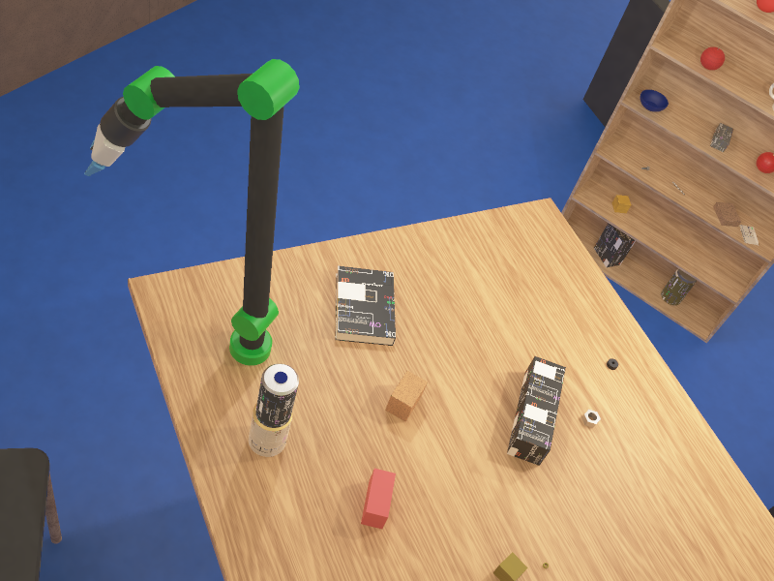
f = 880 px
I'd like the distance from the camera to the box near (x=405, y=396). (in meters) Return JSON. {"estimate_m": 1.79}
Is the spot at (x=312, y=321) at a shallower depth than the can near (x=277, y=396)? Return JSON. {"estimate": false}
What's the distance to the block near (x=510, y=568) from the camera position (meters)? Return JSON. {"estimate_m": 1.63}
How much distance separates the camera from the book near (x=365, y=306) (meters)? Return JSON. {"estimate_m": 1.95}
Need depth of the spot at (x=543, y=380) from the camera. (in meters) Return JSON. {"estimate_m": 1.88}
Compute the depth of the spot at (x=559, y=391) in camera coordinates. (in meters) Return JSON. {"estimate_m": 1.87}
